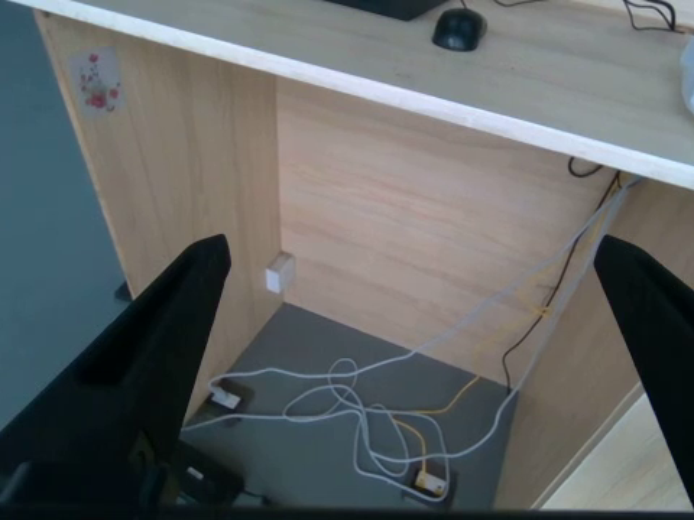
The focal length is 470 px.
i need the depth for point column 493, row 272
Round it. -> 106 centimetres
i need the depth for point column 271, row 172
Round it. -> 107 centimetres
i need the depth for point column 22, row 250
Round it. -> 159 centimetres
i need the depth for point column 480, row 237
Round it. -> 101 centimetres
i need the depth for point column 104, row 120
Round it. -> 65 centimetres
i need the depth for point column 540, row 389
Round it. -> 101 centimetres
